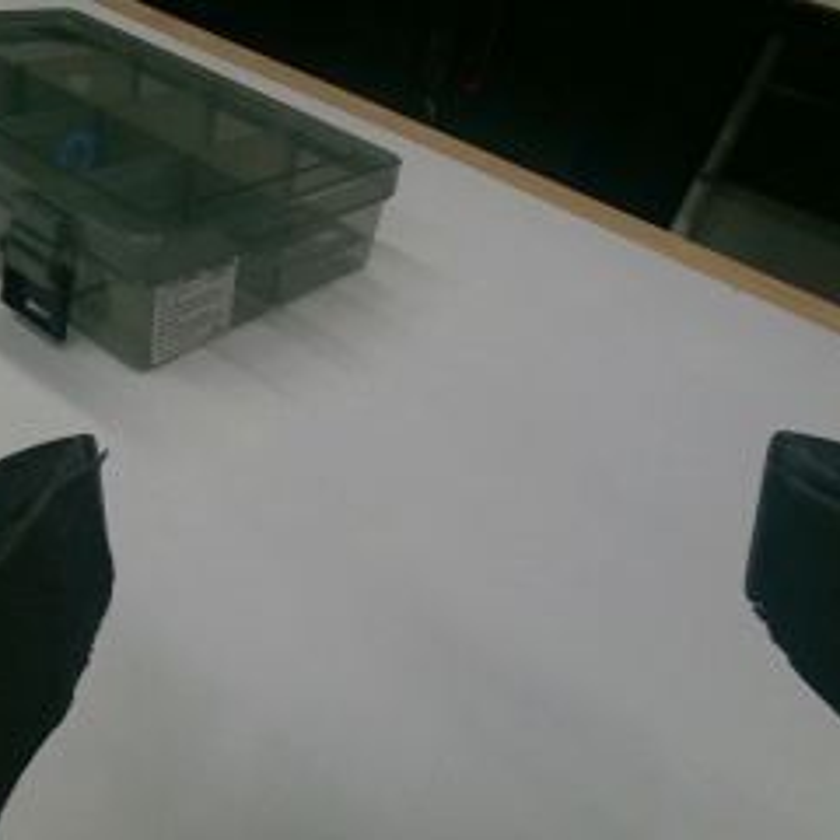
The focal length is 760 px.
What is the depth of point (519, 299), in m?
0.329
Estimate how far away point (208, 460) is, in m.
0.214
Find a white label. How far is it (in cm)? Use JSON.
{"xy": [194, 299], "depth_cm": 23.3}
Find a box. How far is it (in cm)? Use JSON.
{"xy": [78, 113], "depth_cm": 27.8}
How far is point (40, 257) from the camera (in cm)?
22.3
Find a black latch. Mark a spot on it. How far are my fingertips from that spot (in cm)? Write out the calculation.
Where the fingertips would meet: pixel (419, 478), depth: about 11.2 cm
Black latch: pixel (36, 274), depth: about 22.5 cm
Ahead = object depth - fingertip depth = 22.5 - 11.2 = 11.3 cm
Right of the fingertips: about -10.4 cm
Down from the fingertips: about -5.2 cm
Distance = sqrt(ahead^2 + right^2 + down^2) = sqrt(11.3^2 + (-10.4)^2 + (-5.2)^2) = 16.2 cm
